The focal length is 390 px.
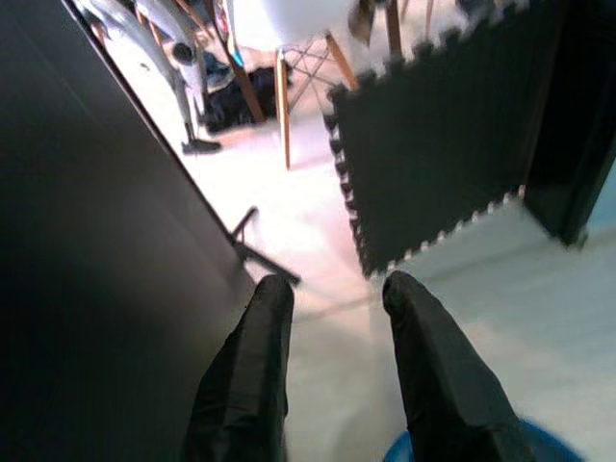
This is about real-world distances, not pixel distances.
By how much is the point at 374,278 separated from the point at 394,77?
0.536 meters

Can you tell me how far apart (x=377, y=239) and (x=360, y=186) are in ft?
0.590

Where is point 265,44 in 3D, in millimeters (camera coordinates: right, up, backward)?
(-114, 473, -995)

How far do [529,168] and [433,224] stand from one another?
27.5cm

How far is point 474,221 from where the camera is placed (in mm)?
1025

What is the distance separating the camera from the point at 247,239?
1.187 m

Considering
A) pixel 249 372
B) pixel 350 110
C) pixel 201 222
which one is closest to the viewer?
pixel 249 372

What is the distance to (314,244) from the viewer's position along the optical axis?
3.663 ft

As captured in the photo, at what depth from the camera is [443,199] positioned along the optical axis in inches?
34.72

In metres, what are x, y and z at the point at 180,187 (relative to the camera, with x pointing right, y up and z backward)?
(-0.247, 0.083, -0.749)

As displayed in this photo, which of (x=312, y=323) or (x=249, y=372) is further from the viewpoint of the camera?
(x=312, y=323)

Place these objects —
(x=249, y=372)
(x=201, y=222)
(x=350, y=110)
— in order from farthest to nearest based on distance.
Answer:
(x=201, y=222)
(x=350, y=110)
(x=249, y=372)

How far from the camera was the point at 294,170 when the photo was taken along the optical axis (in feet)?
4.382

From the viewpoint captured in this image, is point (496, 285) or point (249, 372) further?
point (496, 285)

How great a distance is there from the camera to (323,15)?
0.953m

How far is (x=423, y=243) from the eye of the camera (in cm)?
98.0

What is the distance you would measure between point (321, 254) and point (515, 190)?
0.523m

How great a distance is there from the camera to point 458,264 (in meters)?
0.963

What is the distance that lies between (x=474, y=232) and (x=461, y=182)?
0.661 ft

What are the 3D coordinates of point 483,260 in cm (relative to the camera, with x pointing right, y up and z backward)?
(42.3, -7.2, -95.3)

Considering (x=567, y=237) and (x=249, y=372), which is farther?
(x=567, y=237)

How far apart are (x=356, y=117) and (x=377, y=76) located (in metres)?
0.070

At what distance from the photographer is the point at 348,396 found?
2.780 ft
